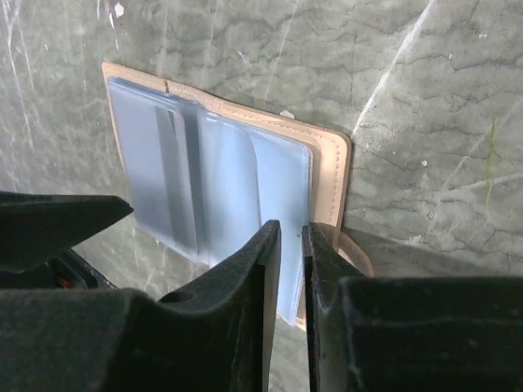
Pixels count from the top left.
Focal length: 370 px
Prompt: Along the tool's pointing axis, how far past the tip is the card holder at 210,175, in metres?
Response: 0.034 m along the approach axis.

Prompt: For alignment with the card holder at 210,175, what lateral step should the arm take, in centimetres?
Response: I'd say 4.3 cm to the left.

